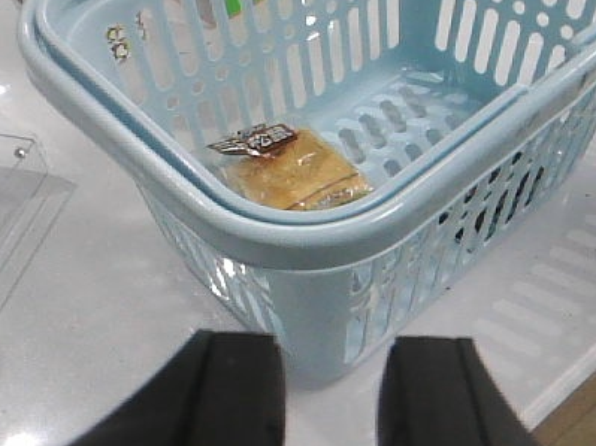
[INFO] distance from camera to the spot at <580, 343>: 0.42 meters
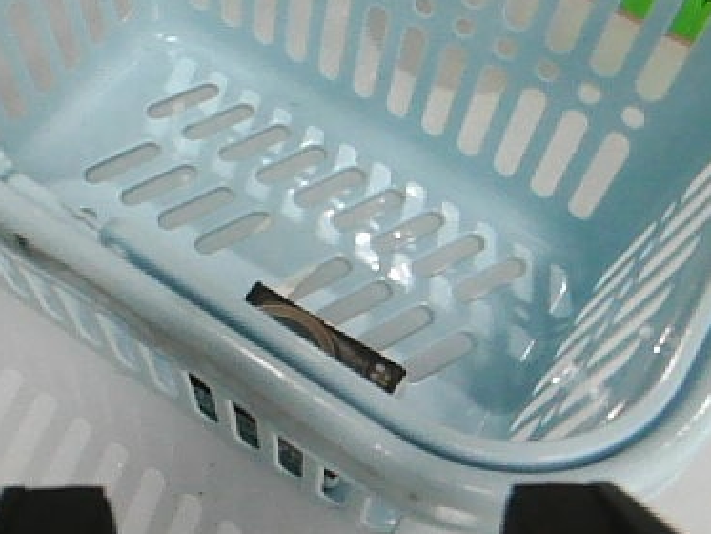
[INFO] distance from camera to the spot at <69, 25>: 0.42 meters
